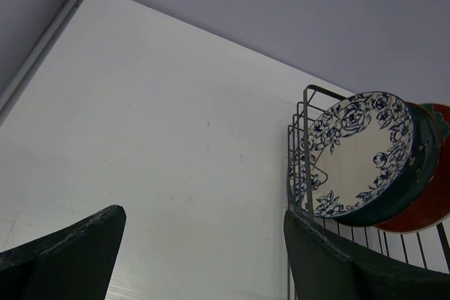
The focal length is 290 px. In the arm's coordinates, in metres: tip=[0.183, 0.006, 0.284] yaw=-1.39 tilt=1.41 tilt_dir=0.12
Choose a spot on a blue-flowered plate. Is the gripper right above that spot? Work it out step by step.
Blue-flowered plate: at (360, 139)
Spot straight below the gripper: (135, 293)
Error right in the image ≈ 0.294 m
Error up in the image ≈ 0.224 m
Image right, in the arm's axes = (cos(yaw), sin(yaw)) = (cos(-1.39), sin(-1.39)) = (0.180, -0.984)
Image up, in the arm's axes = (-sin(yaw), cos(yaw)) = (0.984, 0.180)
Move = error right × image right + error up × image up = 0.294 × (0.180, -0.984) + 0.224 × (0.984, 0.180) = (0.273, -0.249) m
New position = tip + move = (0.183, 0.006) + (0.273, -0.249) = (0.456, -0.243) m
Distance to move = √(0.273² + (-0.249)²) = 0.369 m
Lined up (within 0.02 m)? 0.369 ≥ 0.02, so no
